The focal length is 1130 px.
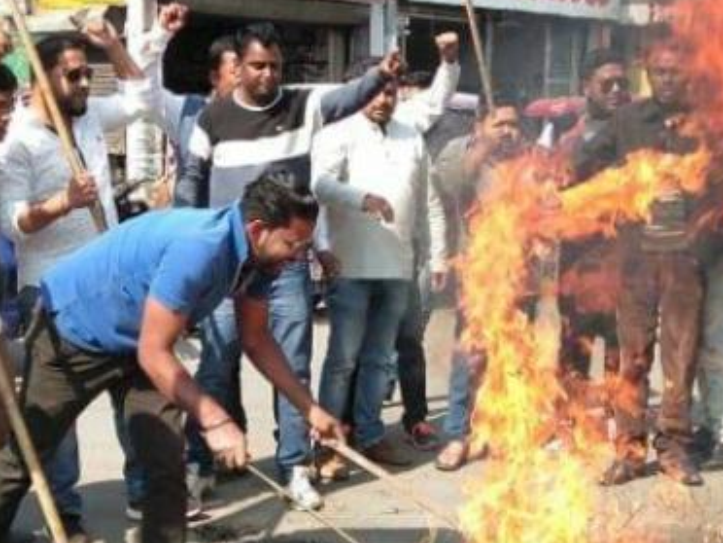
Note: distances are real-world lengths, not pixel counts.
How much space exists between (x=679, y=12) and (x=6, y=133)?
239 cm

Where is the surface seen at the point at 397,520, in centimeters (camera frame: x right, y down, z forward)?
(12, 85, 392)

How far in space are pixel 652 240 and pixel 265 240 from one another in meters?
1.92

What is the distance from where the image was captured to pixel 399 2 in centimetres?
418

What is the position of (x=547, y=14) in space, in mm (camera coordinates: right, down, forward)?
(693, -958, 4176)

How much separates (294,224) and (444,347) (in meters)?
2.82

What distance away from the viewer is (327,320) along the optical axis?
4.55 meters

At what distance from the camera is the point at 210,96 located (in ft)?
13.6

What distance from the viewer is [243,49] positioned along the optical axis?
3881 mm

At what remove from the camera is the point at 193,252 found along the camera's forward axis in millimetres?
2878

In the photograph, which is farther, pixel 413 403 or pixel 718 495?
pixel 413 403

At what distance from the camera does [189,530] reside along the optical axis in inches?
155

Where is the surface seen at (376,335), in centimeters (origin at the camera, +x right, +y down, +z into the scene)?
(6, 25, 442)

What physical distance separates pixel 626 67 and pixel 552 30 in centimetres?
31

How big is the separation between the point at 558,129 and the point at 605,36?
1.32ft

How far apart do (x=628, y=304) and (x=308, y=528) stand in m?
1.48

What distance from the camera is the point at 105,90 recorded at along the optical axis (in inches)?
166

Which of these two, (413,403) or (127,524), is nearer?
(127,524)

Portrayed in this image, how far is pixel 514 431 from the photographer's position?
3.92 m

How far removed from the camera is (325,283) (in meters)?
4.32

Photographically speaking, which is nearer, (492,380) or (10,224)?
(10,224)
